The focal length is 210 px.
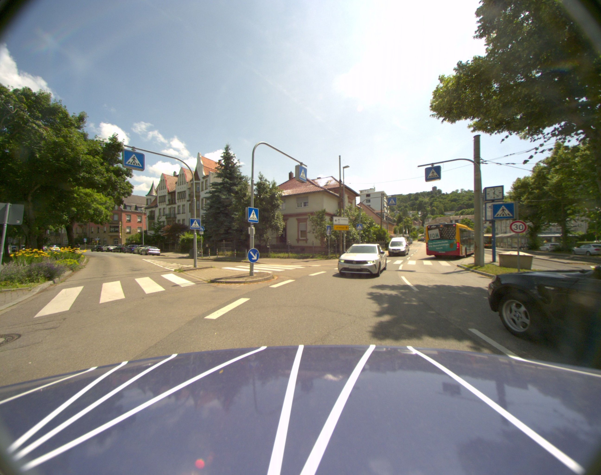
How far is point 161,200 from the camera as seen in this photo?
52.1 metres

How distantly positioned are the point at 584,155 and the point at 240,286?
11615 mm

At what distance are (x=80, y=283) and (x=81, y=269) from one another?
6.34 meters

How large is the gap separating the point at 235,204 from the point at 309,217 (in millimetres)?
10353

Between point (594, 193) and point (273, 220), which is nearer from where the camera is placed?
point (594, 193)

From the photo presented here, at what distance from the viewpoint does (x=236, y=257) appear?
63.7 feet

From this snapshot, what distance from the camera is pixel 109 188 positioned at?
609 inches

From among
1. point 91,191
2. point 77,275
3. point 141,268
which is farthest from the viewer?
point 91,191

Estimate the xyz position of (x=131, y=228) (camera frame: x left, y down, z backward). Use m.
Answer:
(51.65, -3.42, -64.06)

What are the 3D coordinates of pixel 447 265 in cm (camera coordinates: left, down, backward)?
(-1018, 179, -1468)

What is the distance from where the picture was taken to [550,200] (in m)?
28.6

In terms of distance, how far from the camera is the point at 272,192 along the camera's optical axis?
2092 centimetres

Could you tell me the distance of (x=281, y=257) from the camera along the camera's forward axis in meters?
19.7

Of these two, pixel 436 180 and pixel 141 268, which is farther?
pixel 141 268

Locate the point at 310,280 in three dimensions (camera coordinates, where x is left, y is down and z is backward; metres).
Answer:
(-0.39, 1.73, -8.91)

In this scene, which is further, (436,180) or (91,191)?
(91,191)

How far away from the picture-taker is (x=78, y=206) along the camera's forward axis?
18.3 metres

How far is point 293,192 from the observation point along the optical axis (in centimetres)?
2653

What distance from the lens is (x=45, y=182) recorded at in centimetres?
1292

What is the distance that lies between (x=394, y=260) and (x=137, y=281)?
19.3 meters

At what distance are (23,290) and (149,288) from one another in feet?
13.9

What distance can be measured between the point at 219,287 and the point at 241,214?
15870 mm

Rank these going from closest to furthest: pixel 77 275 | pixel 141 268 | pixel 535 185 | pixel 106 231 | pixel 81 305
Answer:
1. pixel 81 305
2. pixel 77 275
3. pixel 141 268
4. pixel 535 185
5. pixel 106 231
